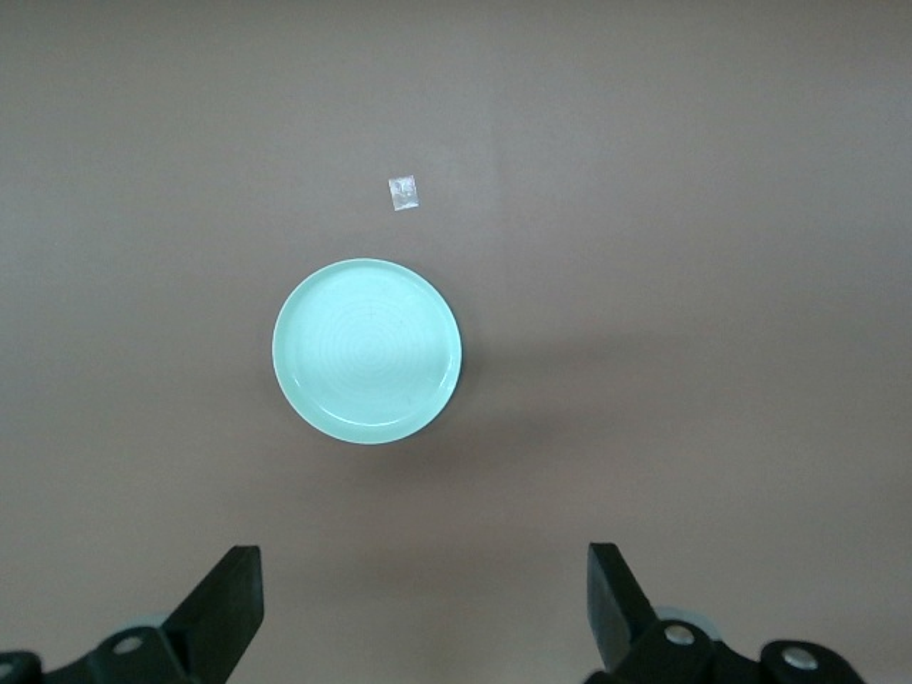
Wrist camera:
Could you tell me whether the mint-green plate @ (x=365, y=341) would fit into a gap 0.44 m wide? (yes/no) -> yes
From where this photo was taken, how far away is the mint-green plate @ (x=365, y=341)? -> Approximately 55.0 cm.
